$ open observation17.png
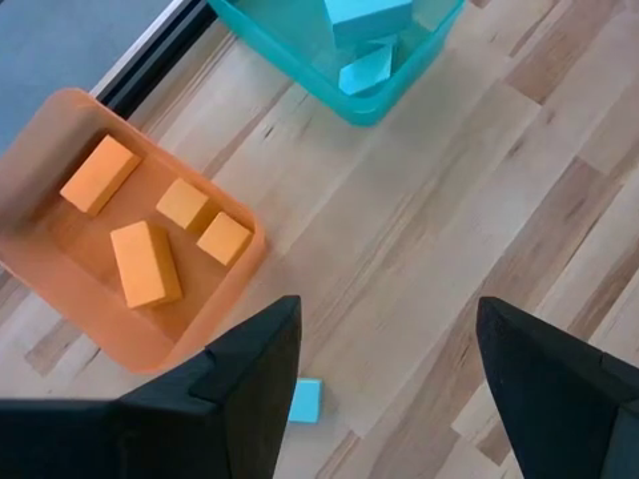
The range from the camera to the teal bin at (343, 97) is 303 mm.
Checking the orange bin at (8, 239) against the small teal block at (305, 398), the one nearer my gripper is the small teal block.
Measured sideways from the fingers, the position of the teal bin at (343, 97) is 21 mm to the left.
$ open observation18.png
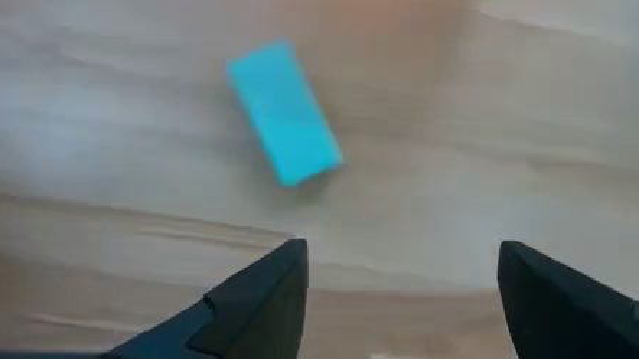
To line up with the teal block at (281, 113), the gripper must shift left.
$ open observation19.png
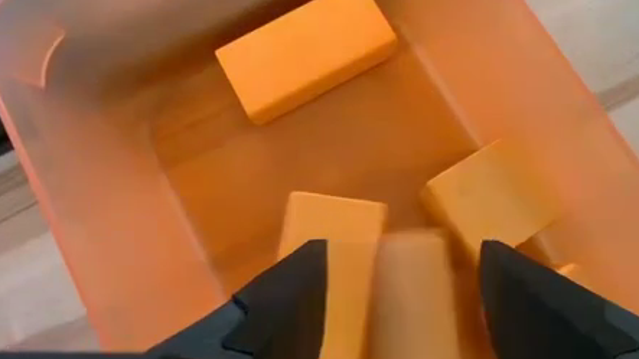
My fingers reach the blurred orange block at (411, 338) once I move 2 mm to the right, 28 mm down and 9 mm forward.
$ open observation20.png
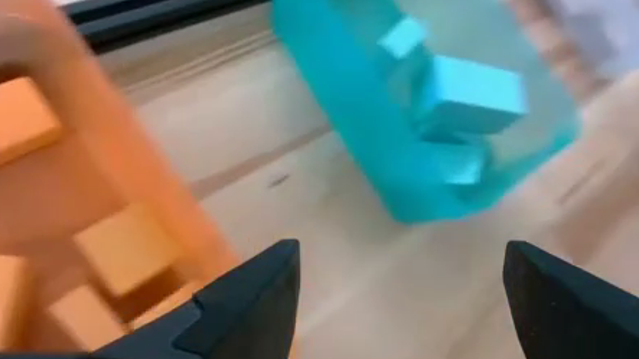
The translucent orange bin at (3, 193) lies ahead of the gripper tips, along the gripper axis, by 95 mm.
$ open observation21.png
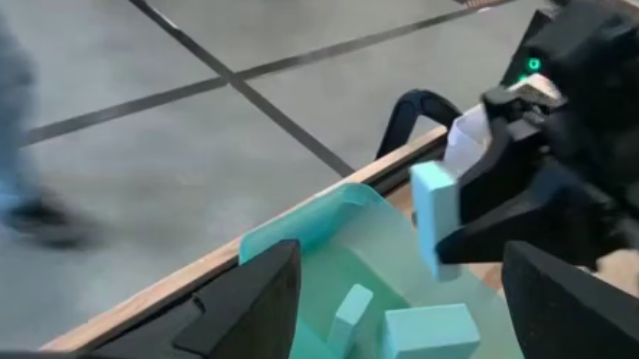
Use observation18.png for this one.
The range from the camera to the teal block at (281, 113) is 204 mm.
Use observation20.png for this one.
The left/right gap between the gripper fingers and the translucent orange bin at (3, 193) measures 173 mm to the left.
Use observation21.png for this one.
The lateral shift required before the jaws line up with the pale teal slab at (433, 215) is 24 mm to the right.
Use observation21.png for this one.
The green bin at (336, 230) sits 296 mm from the gripper's fingertips.
